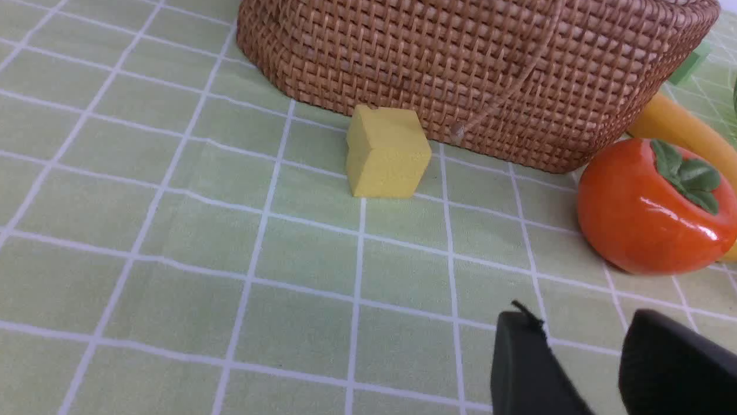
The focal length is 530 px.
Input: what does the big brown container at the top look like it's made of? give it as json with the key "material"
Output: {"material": "woven wicker"}
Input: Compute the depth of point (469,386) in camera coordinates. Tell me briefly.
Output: From the viewpoint of this photo, point (469,386) is 22 centimeters away.
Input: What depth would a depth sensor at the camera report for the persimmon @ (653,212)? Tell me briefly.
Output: The distance from the camera to the persimmon @ (653,212) is 27 centimeters.
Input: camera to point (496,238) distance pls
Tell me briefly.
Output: The depth of point (496,238) is 30 centimeters.
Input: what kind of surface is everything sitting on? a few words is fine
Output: pale green surface with white grid lines
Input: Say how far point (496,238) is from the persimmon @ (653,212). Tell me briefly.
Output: The segment joining point (496,238) and the persimmon @ (653,212) has a length of 8 centimeters.
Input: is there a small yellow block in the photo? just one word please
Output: yes
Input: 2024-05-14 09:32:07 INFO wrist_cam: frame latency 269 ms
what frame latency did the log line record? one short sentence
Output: the frame latency was 269 ms.
